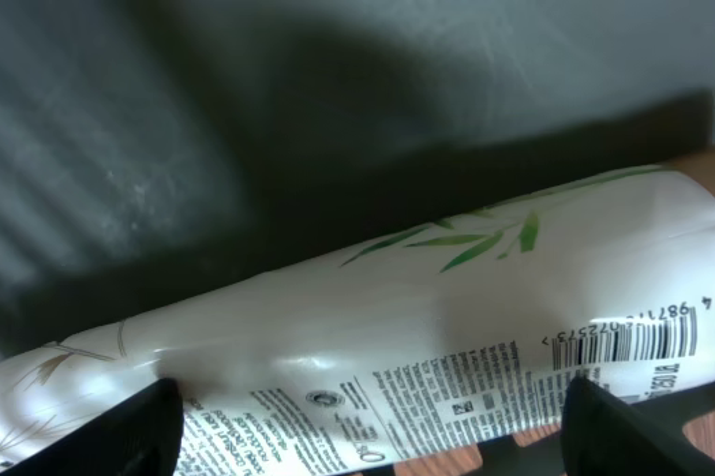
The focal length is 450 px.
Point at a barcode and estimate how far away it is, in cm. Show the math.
Location: (628, 341)
Edges: (553, 348), (697, 330)
Apparent span = sqrt((697 - 553)^2 + (348 - 330)^2) = 145 px
Actual span ≈ 2.9 cm
Distance = focal length * actual span / apparent span = 450 * 2.9 / 145 = 9.0 cm
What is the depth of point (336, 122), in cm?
10.7
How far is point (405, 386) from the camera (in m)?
0.093
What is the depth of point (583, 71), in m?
0.107
